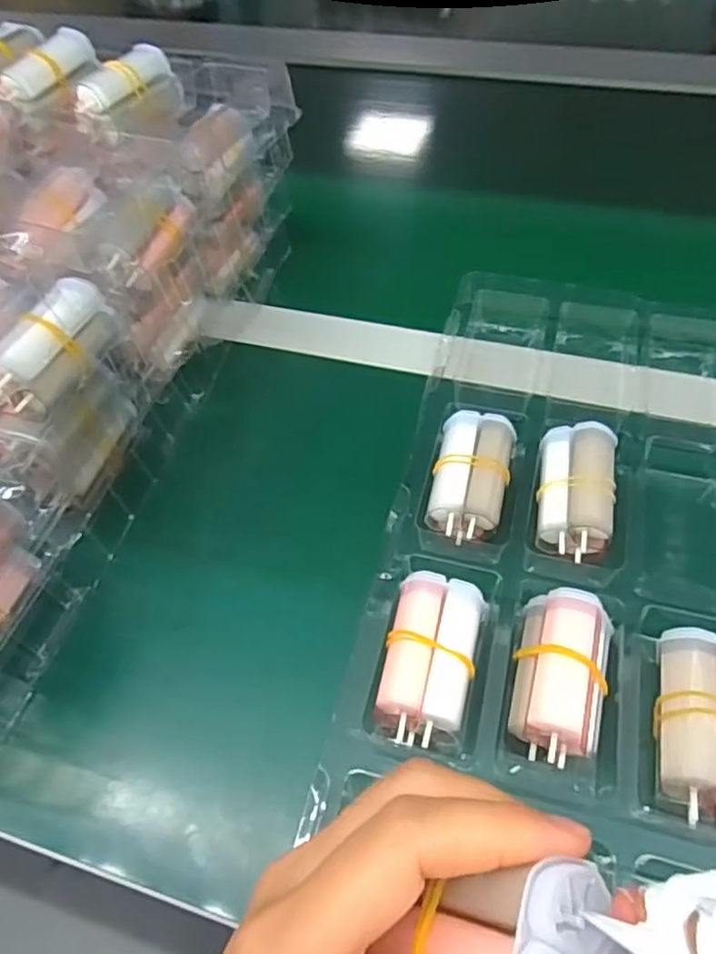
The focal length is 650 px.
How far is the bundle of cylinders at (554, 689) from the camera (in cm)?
27.1
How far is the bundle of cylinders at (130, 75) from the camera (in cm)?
36.6
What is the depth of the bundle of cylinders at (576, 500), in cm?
32.5
